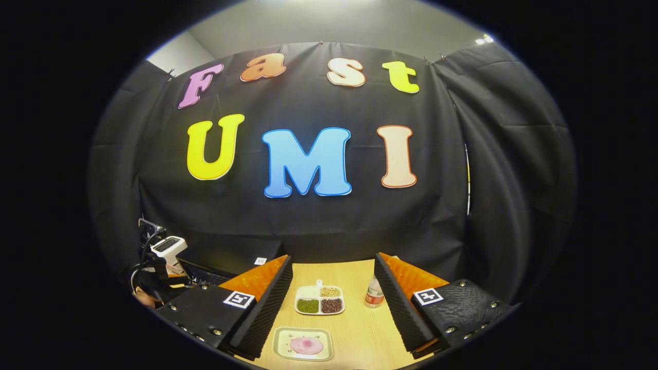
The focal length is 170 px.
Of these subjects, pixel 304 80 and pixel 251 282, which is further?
pixel 304 80

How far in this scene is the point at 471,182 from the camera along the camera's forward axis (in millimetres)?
583

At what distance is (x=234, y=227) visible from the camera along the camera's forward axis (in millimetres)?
594

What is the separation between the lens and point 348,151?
1.958ft

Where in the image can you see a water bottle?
(374, 296)

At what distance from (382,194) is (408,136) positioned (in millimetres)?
303

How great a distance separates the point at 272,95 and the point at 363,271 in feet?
2.975

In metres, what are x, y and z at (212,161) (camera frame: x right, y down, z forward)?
(-0.490, -0.131, 0.548)

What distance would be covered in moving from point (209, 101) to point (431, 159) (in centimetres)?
106.8

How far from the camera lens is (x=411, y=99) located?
1.972ft

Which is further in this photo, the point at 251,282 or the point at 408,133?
the point at 408,133

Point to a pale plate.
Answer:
(282, 349)

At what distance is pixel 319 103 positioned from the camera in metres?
0.572

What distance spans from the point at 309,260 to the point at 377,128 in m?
0.690

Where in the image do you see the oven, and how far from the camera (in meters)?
[231,254], 0.415 meters

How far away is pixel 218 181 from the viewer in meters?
0.563

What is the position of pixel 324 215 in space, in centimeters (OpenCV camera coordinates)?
(-2.0, 11.4, 62.1)

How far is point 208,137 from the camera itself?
0.534 meters

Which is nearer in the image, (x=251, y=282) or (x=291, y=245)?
(x=251, y=282)

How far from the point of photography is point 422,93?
602 mm
